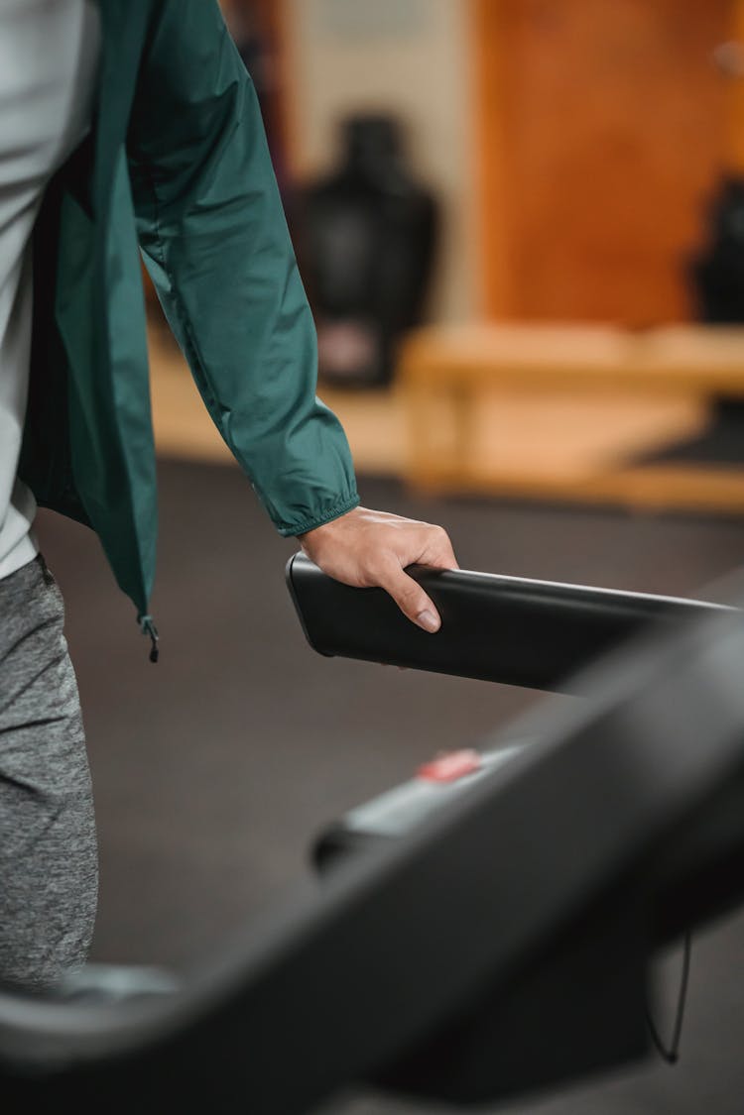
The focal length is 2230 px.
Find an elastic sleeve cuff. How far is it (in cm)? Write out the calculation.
Pixel: (321, 518)
Edges: (283, 535), (359, 501)
Size in the image = sqrt((359 - 283)^2 + (535 - 501)^2) = 83 px
True size: about 6.2 cm
Depth = focal length * true size / size in the image = 2230 * 6.2 / 83 = 166.6 cm
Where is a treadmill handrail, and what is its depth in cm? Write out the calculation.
Pixel: (483, 623)
Edges: (299, 616), (724, 607)
Size in the image = sqrt((724 - 299)^2 + (616 - 607)^2) = 425 px
True size: about 29.4 cm
Depth = focal length * true size / size in the image = 2230 * 29.4 / 425 = 154.3 cm
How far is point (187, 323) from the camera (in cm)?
161.6
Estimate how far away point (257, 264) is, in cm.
159.8
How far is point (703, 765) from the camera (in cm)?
108.3
